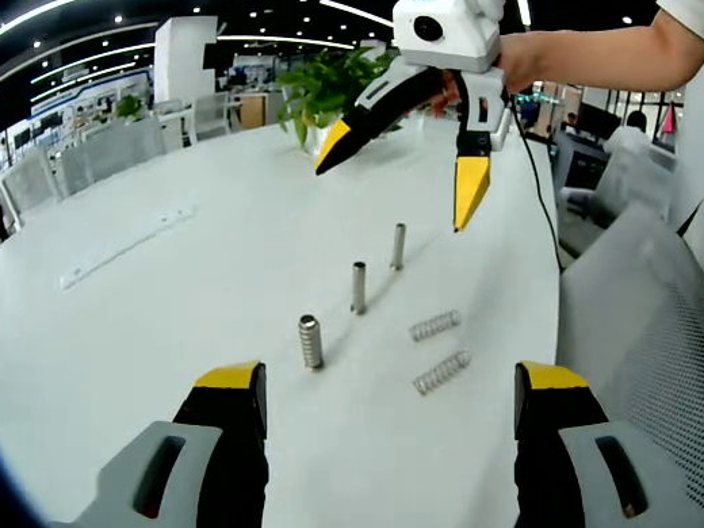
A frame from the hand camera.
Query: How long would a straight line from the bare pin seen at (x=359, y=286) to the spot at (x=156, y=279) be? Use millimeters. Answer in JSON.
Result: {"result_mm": 270}
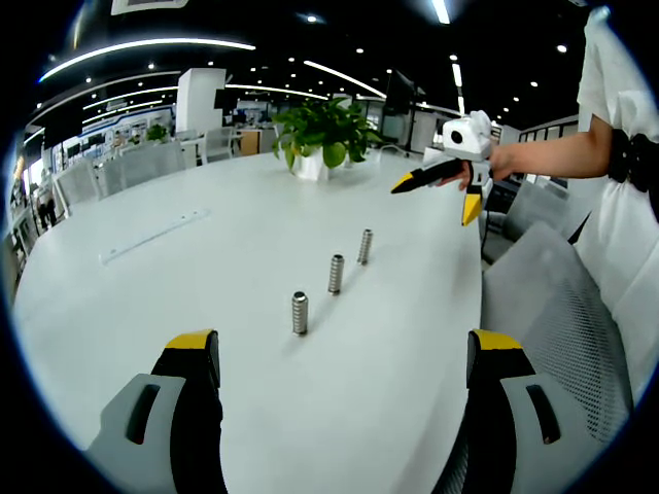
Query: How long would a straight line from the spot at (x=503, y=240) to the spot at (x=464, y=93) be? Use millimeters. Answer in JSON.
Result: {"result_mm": 4877}
